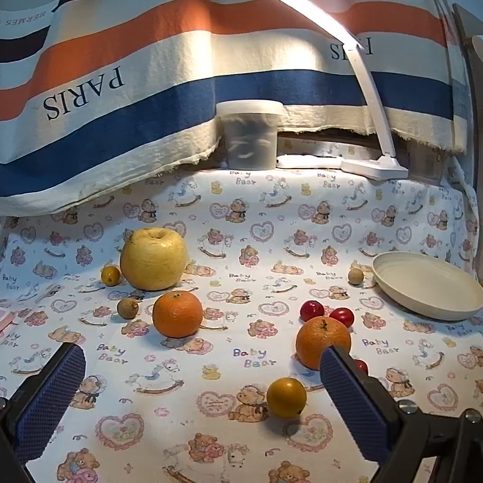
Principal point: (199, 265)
Where would the large yellow apple be in the camera's coordinate system (x forward, y right, z up)? Give x, y, z in centimeters. [33.6, -5.5, 1.4]
